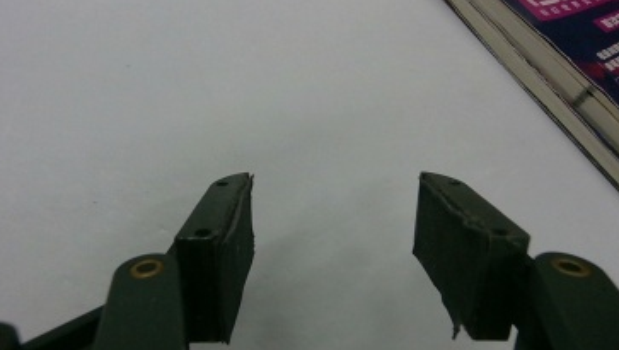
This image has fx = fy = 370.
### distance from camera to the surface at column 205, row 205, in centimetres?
It's roughly 8.3 centimetres from the lens.

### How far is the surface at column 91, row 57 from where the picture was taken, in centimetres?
About 16.6 centimetres from the camera.

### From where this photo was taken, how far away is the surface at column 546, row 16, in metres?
About 0.191 metres.

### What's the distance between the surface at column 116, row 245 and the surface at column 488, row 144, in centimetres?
Somewhere around 15.5 centimetres.

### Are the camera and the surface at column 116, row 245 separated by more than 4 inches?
yes

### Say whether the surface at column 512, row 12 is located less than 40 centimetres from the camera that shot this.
yes

